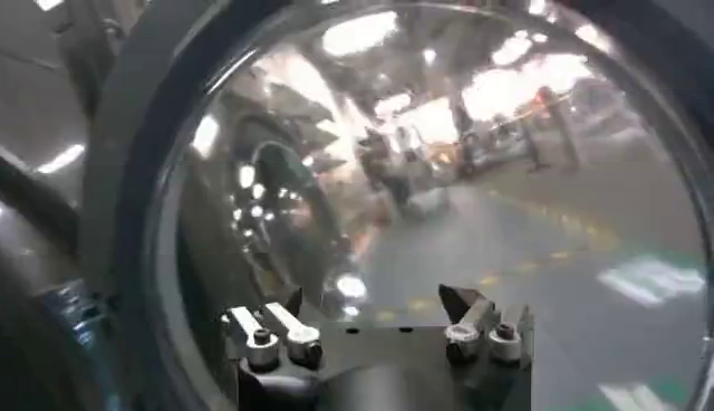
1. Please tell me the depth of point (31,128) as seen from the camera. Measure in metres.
I'd say 0.343 m.
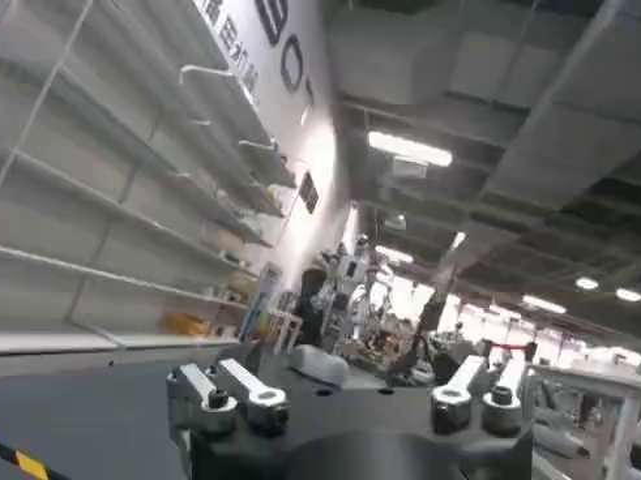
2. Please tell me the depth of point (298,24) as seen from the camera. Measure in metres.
I'd say 3.888 m.
